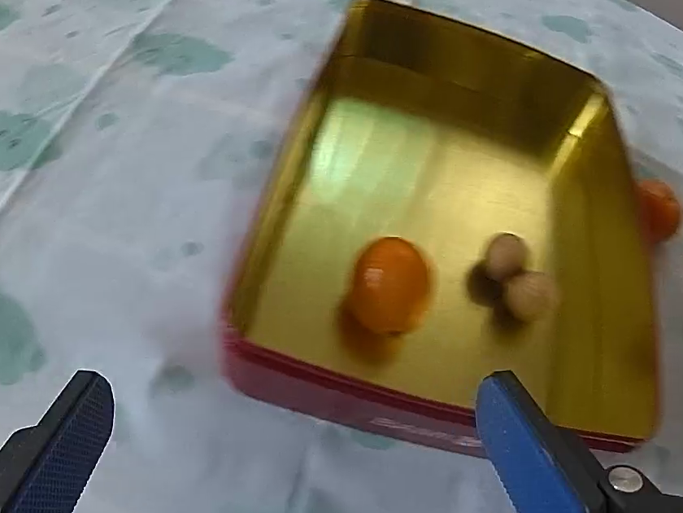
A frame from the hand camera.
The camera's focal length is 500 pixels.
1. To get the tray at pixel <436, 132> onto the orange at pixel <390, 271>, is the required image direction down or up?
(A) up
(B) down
B
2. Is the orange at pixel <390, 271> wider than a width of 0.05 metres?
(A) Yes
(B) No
B
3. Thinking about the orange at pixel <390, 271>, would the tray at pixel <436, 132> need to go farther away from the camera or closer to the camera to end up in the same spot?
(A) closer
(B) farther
A
